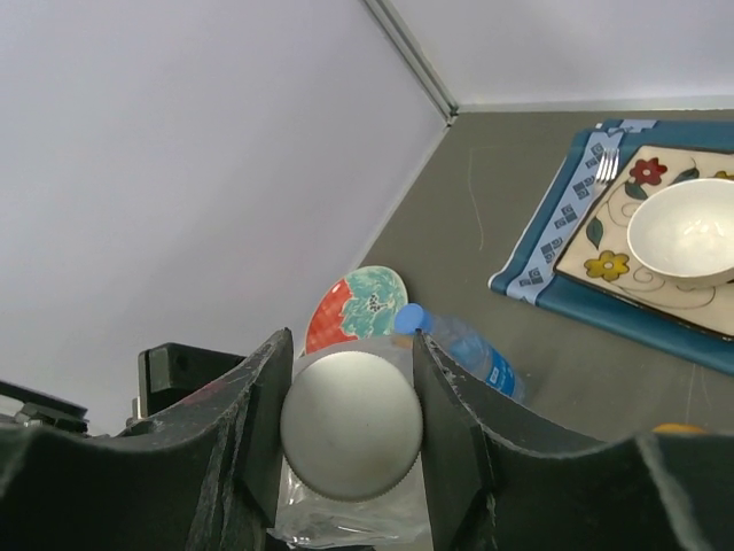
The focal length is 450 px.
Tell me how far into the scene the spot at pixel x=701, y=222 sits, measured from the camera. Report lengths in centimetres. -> approx. 46.6 centimetres
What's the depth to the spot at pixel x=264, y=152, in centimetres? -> approx. 76.9 centimetres
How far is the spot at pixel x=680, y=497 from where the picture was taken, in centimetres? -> approx. 3.3 centimetres
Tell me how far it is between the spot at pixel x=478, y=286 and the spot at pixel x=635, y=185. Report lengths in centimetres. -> approx. 24.0 centimetres
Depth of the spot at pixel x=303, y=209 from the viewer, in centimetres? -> approx. 84.2 centimetres
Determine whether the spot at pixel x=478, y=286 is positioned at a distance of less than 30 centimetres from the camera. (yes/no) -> no
